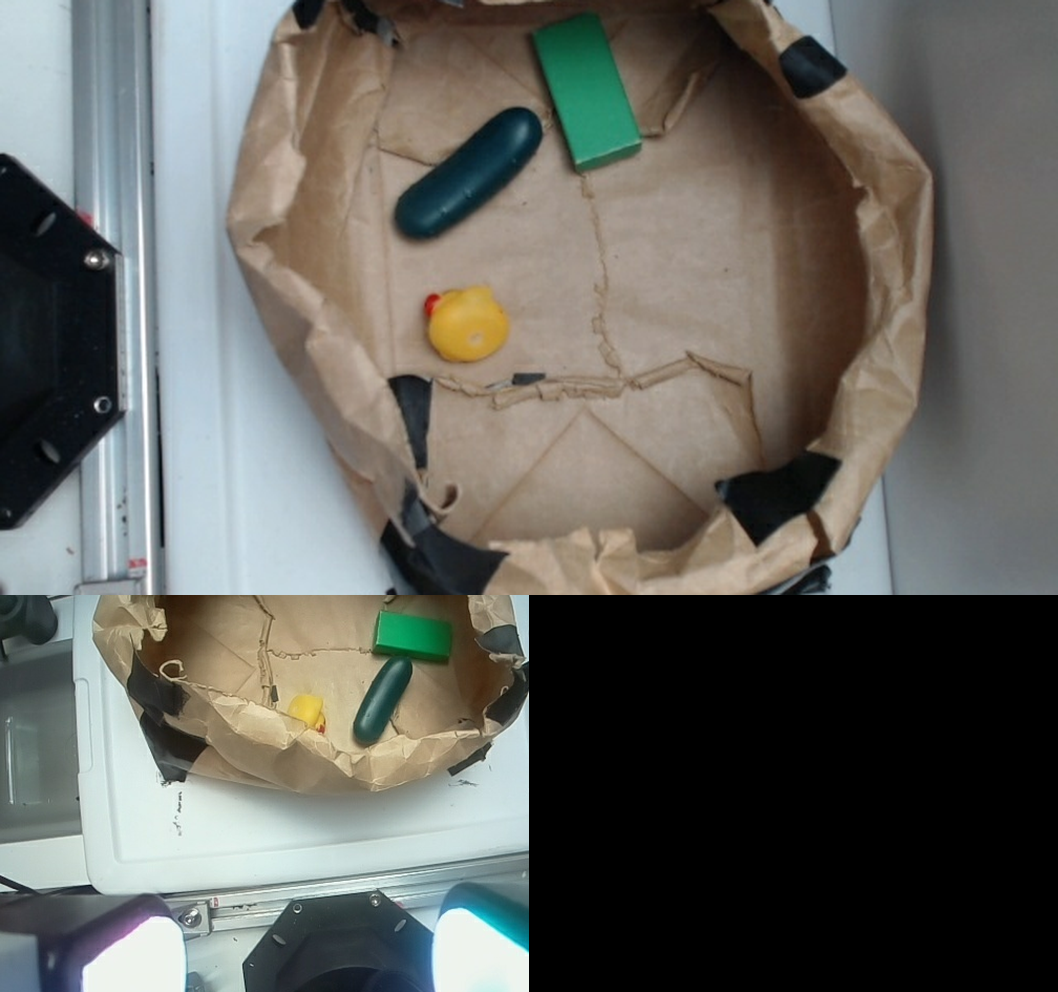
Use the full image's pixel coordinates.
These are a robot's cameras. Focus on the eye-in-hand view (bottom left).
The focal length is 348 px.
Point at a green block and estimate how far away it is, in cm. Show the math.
Position in the image: (414, 636)
Endpoints: (374, 631), (452, 643)
Apparent size = √((452 - 374)² + (643 - 631)²) = 79 px
True size ≈ 6.5 cm
Depth = focal length · true size / apparent size = 348 · 6.5 / 79 = 28.6 cm
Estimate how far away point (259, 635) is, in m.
0.30
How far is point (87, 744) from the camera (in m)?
0.30
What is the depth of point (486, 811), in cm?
28.7
